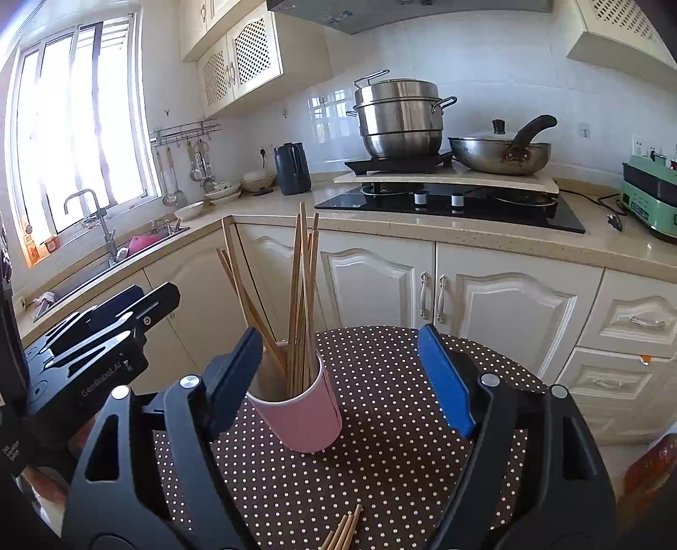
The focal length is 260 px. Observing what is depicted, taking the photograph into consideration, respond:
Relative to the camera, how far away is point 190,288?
89.3cm

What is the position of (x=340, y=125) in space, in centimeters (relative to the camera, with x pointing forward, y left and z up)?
(118.1, -0.1, 67.5)

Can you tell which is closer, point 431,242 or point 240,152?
point 431,242

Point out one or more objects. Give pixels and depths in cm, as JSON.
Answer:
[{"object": "table", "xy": [381, 423], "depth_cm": 25.8}]

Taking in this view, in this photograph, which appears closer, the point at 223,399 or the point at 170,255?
the point at 223,399

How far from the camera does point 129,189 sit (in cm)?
108.8

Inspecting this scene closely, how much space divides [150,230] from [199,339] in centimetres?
64.3

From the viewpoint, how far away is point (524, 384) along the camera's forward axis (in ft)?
0.81

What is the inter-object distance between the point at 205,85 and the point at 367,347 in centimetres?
164.9

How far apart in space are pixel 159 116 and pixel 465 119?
1559 millimetres

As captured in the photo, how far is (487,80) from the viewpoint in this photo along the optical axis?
2.278 ft

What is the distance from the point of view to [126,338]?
0.09 meters

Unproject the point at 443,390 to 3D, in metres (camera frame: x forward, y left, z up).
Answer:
(0.082, -0.037, -0.048)

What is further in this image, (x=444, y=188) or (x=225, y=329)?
(x=225, y=329)

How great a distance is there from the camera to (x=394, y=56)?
850 mm

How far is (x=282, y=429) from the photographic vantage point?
209mm

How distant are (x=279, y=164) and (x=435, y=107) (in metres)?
0.70

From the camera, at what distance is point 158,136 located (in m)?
1.08
